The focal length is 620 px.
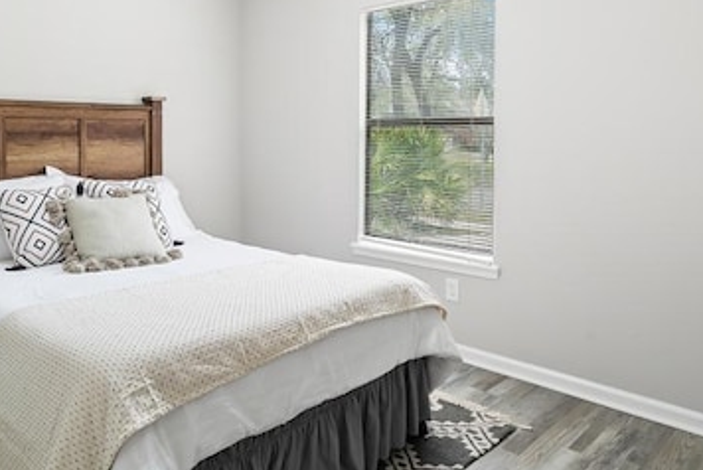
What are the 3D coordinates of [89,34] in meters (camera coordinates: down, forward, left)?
(-1.26, 3.59, 1.65)

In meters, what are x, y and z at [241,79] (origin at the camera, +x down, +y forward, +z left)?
(-1.21, 4.62, 0.86)

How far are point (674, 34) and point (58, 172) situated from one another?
10.5 ft

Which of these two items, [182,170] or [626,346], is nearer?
[626,346]

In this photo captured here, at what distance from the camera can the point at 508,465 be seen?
8.64 feet

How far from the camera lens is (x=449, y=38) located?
3628 mm

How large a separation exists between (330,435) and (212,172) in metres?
2.73

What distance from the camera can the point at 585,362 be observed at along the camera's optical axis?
3309 millimetres

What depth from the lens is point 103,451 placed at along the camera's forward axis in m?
1.55

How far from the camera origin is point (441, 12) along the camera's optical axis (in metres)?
3.63

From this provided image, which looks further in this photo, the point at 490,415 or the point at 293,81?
the point at 293,81

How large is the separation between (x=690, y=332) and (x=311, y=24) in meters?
2.80

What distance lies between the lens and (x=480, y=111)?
140 inches

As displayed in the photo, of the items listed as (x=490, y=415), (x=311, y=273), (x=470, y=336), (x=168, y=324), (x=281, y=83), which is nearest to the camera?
(x=168, y=324)

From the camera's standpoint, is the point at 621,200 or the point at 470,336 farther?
the point at 470,336

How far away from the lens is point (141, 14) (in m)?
3.87

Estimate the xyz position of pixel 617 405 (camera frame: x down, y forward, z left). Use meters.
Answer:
(0.78, 3.22, -1.22)

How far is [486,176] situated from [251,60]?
2.04 metres

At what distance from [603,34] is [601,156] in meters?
0.58

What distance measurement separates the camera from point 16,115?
3.24 meters

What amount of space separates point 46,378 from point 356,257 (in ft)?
8.60

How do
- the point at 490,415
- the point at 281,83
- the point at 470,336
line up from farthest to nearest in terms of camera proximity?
the point at 281,83 → the point at 470,336 → the point at 490,415

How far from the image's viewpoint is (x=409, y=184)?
3.93m
